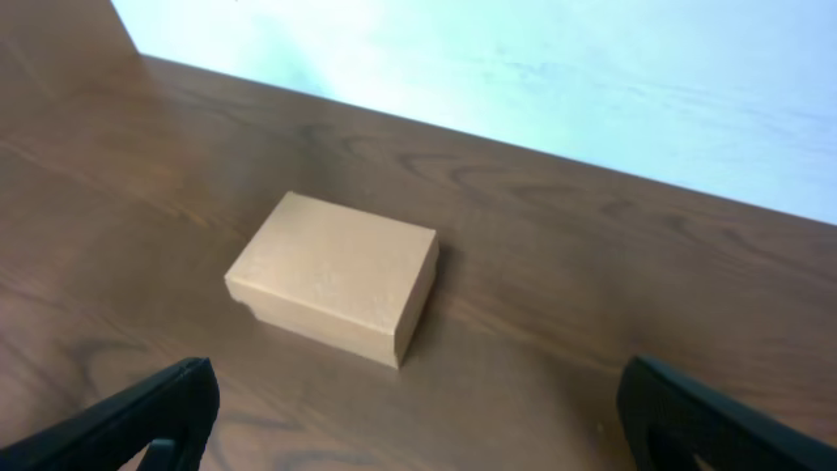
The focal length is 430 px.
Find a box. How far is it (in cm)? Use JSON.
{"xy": [332, 272], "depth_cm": 45.4}
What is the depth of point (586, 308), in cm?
53.1
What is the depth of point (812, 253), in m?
0.57
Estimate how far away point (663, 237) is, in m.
0.60
